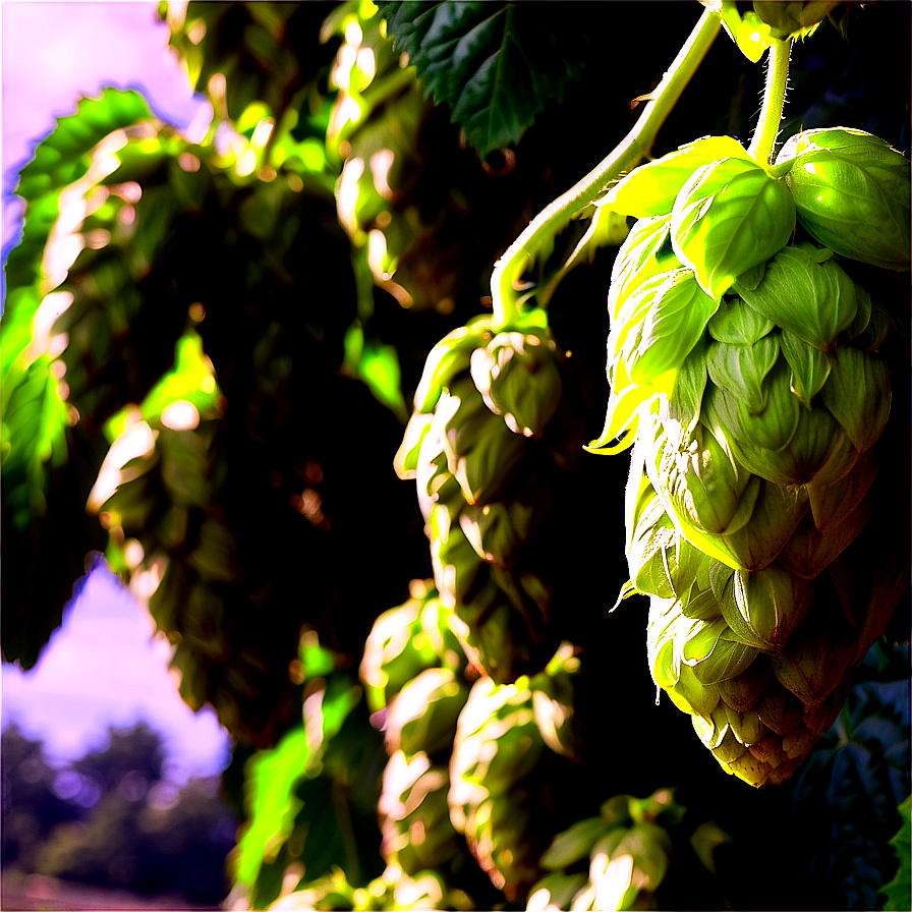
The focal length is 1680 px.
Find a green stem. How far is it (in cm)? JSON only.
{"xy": [601, 171], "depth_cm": 16.4}
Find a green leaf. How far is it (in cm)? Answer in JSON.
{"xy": [271, 801], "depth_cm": 30.7}
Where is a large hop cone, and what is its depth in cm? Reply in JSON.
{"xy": [493, 482], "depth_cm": 16.9}
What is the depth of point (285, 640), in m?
0.229
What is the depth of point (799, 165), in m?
0.140
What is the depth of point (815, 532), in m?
0.134
